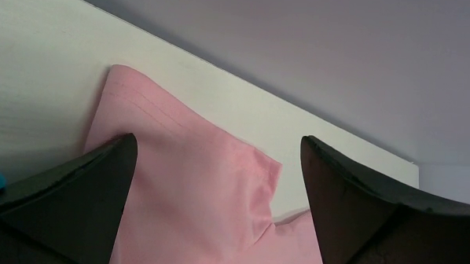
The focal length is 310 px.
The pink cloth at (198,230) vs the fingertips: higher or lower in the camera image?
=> lower
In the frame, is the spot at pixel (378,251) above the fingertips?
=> no
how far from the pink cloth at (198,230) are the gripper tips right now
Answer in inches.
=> 2.9 in
